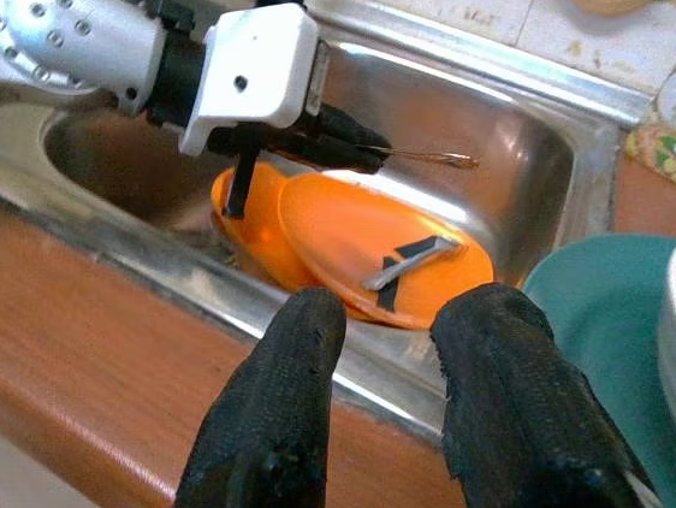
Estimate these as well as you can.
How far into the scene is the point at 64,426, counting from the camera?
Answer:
~0.172 m.
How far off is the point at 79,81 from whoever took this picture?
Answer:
~0.229 m.
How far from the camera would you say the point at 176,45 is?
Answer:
~0.238 m.
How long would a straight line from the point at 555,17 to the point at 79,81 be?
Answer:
~0.491 m.
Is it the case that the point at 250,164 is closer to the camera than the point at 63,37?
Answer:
No.
